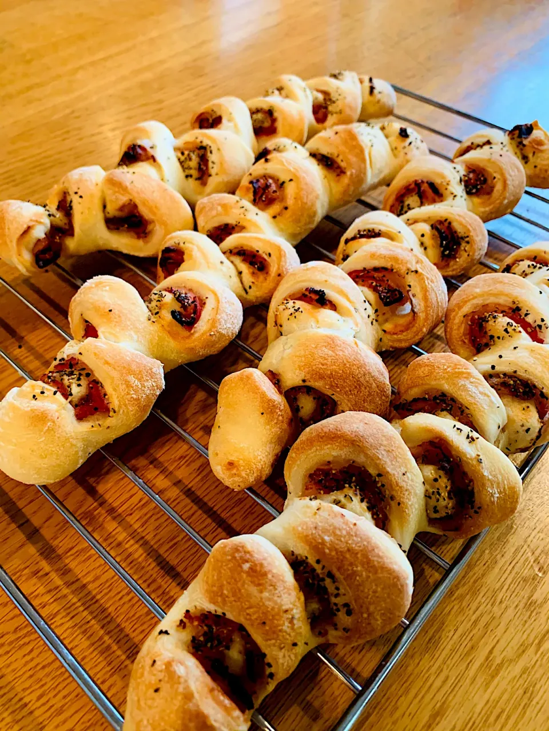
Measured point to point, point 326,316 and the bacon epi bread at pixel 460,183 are 13 centimeters apart.
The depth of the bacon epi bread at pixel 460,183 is 42 centimeters.
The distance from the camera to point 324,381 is 32 centimeters.
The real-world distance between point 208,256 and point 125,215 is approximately 5 centimeters.
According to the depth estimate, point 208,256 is 37 centimeters from the camera.
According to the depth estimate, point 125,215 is 39 centimeters from the camera.
